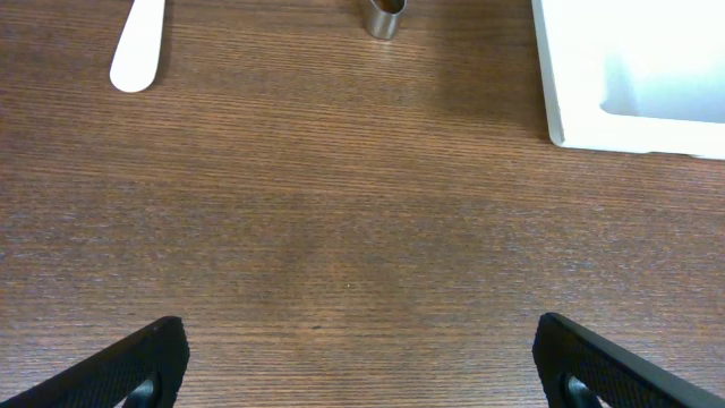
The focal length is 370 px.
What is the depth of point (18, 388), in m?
0.15
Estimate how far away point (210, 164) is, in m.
0.18
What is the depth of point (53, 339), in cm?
15.5
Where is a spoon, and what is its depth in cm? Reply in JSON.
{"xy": [134, 64], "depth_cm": 19.2}
